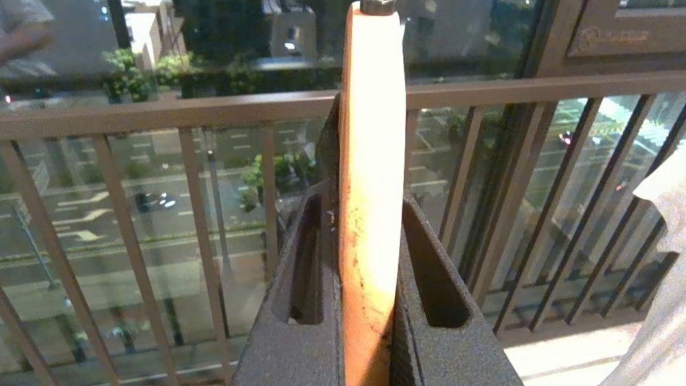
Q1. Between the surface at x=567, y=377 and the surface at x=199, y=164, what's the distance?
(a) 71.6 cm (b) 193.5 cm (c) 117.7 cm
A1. c

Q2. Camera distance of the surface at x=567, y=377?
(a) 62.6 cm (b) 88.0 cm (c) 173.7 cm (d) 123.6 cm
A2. d

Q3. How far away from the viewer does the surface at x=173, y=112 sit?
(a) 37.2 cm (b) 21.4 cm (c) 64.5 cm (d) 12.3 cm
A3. c

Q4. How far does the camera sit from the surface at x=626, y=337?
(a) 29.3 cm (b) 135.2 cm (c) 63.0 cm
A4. b

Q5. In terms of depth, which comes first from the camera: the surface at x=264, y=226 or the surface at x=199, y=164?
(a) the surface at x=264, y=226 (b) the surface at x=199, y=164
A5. b

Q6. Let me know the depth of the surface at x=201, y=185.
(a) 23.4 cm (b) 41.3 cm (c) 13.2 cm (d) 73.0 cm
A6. d

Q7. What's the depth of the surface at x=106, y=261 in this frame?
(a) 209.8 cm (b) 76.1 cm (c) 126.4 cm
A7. b

